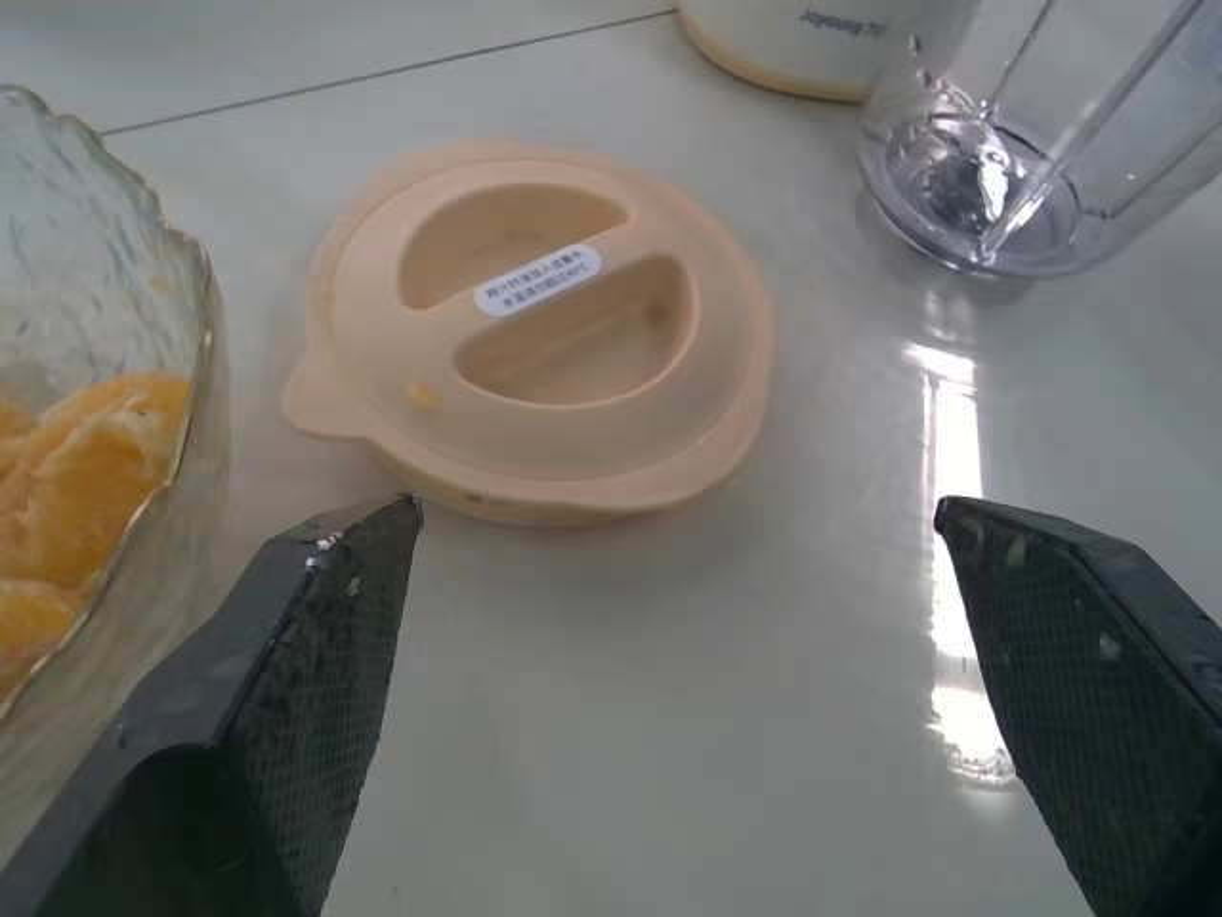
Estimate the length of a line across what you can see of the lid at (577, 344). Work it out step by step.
True span: about 12.7 cm
Edges: (310, 284), (767, 387)
Span in the image = sqrt((767 - 310)^2 + (387 - 284)^2) = 468 px
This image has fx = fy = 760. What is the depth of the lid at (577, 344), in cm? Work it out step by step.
Depth = focal length * true span / span in the image = 760 * 12.7 / 468 = 20.6 cm
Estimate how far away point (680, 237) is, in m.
0.229
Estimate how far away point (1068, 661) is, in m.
0.073
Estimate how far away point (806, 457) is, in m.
0.224
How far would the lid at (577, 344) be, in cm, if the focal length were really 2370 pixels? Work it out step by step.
Depth = focal length * true span / span in the image = 2370 * 12.7 / 468 = 64.3 cm
